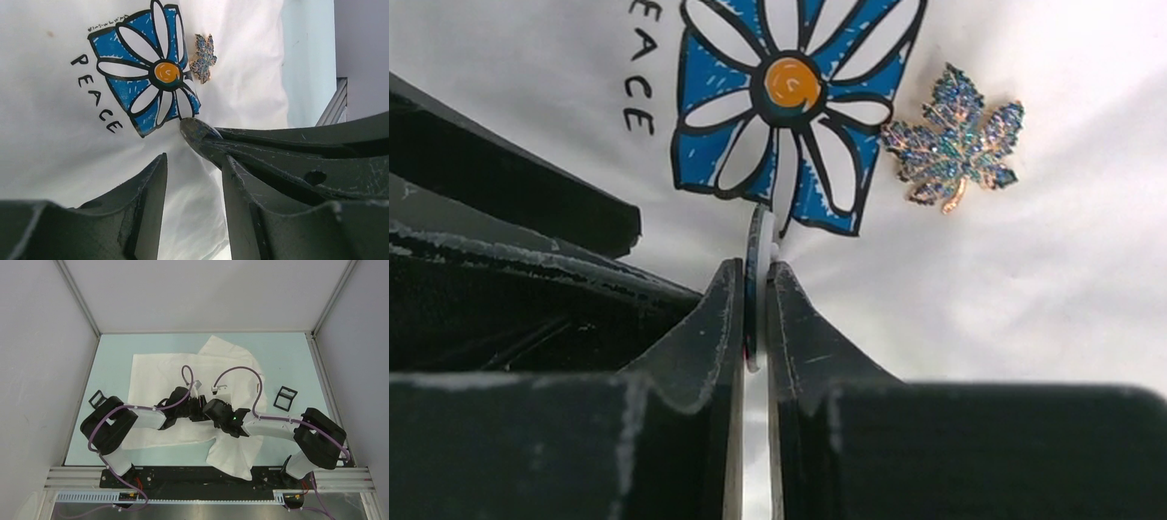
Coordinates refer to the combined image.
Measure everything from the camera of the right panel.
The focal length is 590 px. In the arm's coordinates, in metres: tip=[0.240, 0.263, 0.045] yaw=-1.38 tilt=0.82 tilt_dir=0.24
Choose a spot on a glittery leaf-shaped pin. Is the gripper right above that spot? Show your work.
Glittery leaf-shaped pin: pixel (954, 154)
Where the gripper would land: (762, 263)
Offset right in the image ≈ 0.055 m
Offset up in the image ≈ 0.030 m
Image right, in the arm's axes = (cos(yaw), sin(yaw)) = (cos(-1.38), sin(-1.38)) = (0.190, -0.982)
Image up, in the arm's axes = (-sin(yaw), cos(yaw)) = (0.982, 0.190)
Move = offset right * image right + offset up * image up = 0.055 * (0.190, -0.982) + 0.030 * (0.982, 0.190) = (0.040, -0.048) m
Target = tip + move = (0.240, 0.263) + (0.040, -0.048) = (0.280, 0.215) m
Length of the move = sqrt(0.040^2 + (-0.048)^2) = 0.062 m
Lined up (within 0.02 m)? 0.062 >= 0.02, so no
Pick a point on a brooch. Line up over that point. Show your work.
Brooch: pixel (756, 234)
Where the gripper would land: (762, 263)
Offset right in the image ≈ -0.001 m
Offset up in the image ≈ 0.009 m
Image right, in the arm's axes = (cos(yaw), sin(yaw)) = (cos(-1.38), sin(-1.38)) = (0.190, -0.982)
Image up, in the arm's axes = (-sin(yaw), cos(yaw)) = (0.982, 0.190)
Move = offset right * image right + offset up * image up = -0.001 * (0.190, -0.982) + 0.009 * (0.982, 0.190) = (0.009, 0.003) m
Target = tip + move = (0.240, 0.263) + (0.009, 0.003) = (0.249, 0.266) m
Length of the move = sqrt(0.009^2 + 0.003^2) = 0.009 m
Lined up before the move (within 0.02 m)? 0.009 < 0.02, so yes
